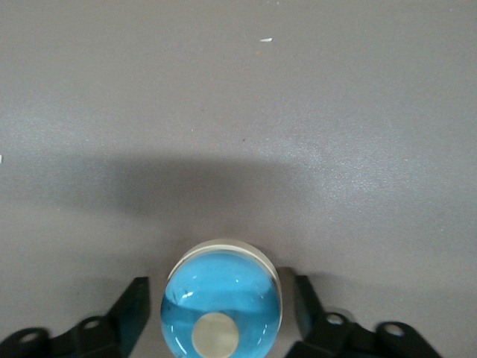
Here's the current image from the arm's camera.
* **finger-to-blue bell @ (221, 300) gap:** 0.041 metres.
